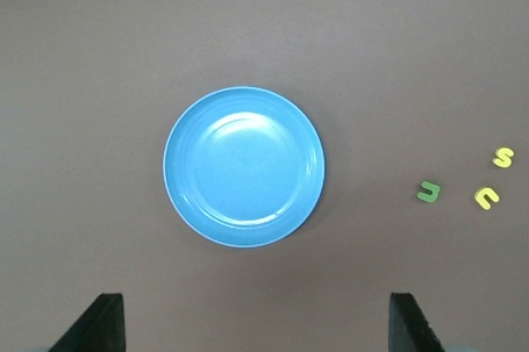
Operator: What offset, measured in the gripper's frame, separates the fingertips from the blue plate located at (242, 153)?
A: right 4.6 centimeters, up 0.0 centimeters and forward 40.5 centimeters
B: left 4.6 centimeters, up 0.0 centimeters and forward 40.5 centimeters
Robot: B: left 4.6 centimeters, up 0.0 centimeters and forward 40.5 centimeters
